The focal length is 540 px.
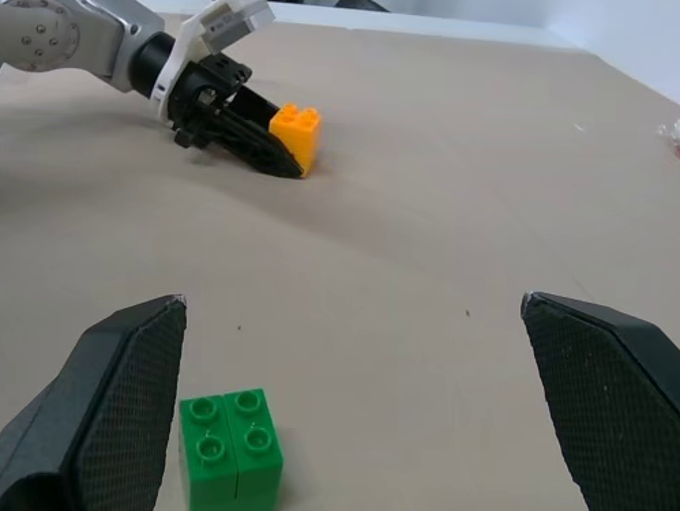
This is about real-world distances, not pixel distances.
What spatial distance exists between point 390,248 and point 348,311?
70 millimetres

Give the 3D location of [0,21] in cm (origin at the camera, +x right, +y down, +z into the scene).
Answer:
(-20.7, -14.4, 31.4)

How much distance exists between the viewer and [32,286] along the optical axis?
253mm

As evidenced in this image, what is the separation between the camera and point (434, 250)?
1.128 ft

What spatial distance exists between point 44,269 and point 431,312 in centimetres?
20.2

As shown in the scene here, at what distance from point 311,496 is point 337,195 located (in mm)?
219

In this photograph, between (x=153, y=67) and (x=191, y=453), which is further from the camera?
(x=153, y=67)

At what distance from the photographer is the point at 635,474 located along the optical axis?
7.3 centimetres

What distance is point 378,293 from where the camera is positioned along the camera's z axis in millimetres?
297

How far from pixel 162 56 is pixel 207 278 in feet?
0.60

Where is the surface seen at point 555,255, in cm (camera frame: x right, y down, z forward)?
(14.2, 0.0, 36.6)

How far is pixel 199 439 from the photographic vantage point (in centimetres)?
16.7

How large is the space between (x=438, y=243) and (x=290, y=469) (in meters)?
0.19

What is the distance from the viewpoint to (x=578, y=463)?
3.43 inches

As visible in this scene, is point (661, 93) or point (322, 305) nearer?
point (322, 305)

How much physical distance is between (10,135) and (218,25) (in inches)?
6.36

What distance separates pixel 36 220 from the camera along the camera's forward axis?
0.958 feet

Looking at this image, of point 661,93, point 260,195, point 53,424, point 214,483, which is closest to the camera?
point 53,424

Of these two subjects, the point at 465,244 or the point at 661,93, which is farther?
the point at 661,93

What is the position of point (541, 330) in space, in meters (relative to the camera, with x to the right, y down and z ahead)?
(0.036, 0.013, 0.100)

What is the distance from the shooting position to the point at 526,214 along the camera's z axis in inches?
15.97

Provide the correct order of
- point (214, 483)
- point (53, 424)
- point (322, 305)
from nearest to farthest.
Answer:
point (53, 424), point (214, 483), point (322, 305)

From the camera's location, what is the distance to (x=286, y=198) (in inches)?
14.16
